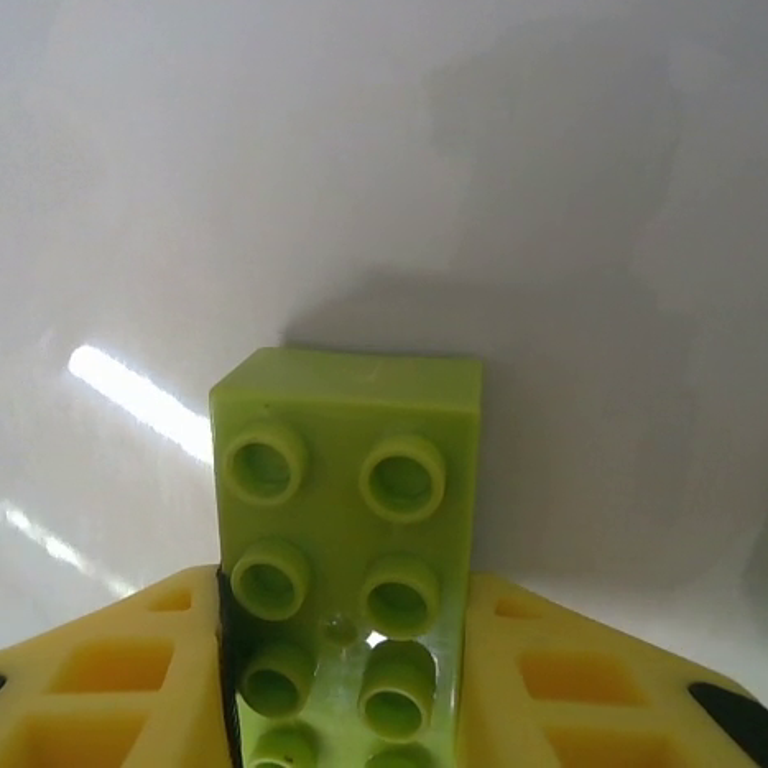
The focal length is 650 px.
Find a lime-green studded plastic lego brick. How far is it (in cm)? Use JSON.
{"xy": [347, 451], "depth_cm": 7.4}
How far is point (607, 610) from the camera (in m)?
0.097
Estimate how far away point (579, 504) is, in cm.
9.2
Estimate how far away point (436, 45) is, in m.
0.076
